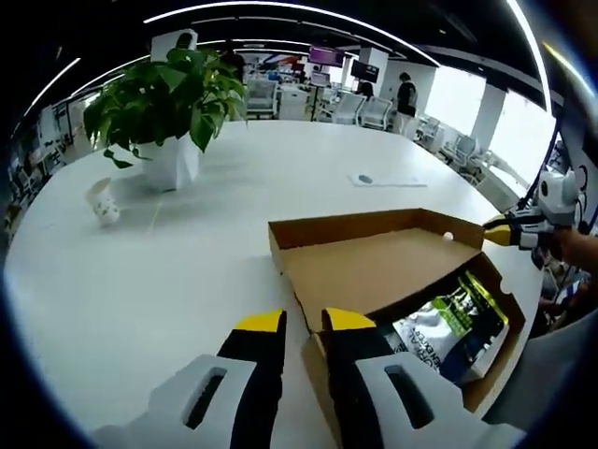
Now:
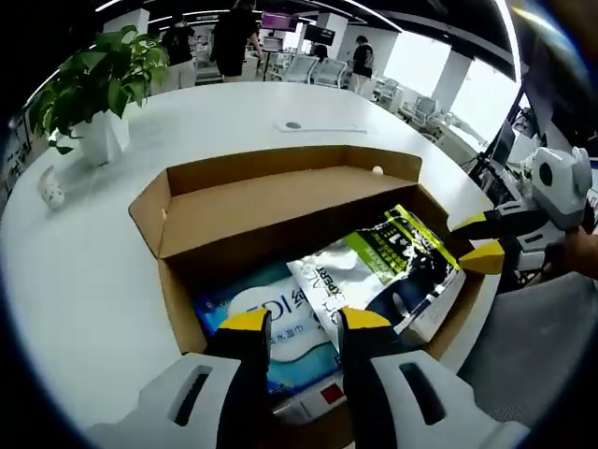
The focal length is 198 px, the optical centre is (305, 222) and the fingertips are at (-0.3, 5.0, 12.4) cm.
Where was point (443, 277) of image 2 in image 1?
[495, 329]
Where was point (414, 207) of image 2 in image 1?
[476, 271]
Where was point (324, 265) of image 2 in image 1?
[418, 324]
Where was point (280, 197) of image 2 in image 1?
[381, 264]
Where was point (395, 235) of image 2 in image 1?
[466, 298]
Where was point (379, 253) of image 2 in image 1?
[455, 314]
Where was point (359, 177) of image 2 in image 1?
[435, 244]
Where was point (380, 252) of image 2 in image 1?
[456, 312]
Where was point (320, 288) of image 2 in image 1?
[416, 343]
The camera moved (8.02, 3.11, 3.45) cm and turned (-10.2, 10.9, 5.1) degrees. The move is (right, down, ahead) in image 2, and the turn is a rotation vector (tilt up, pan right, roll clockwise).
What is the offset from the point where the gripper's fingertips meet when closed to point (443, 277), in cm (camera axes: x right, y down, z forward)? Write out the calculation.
Same point in image 1: (495, 329)
Lens distortion: too large to triangulate
Depth by eye ≈ 15.9 cm
Right of the camera ≈ 13.9 cm
Down from the camera ≈ 5.5 cm
From the fingertips = (right, down, depth) - fingertips = (13.9, 5.5, 15.9) - (-0.3, 5.0, 12.4) = (14.2, 0.5, 3.5) cm
Would the fingertips close on that exact spot? no
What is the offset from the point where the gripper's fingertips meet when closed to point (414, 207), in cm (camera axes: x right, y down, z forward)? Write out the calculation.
Same point in image 1: (476, 271)
Lens distortion: too large to triangulate
Depth by eye ≈ 23.7 cm
Right of the camera ≈ 14.6 cm
Down from the camera ≈ -2.0 cm
From the fingertips = (right, down, depth) - fingertips = (14.6, -2.0, 23.7) - (-0.3, 5.0, 12.4) = (14.9, -7.0, 11.3) cm
Would the fingertips close on that exact spot? no
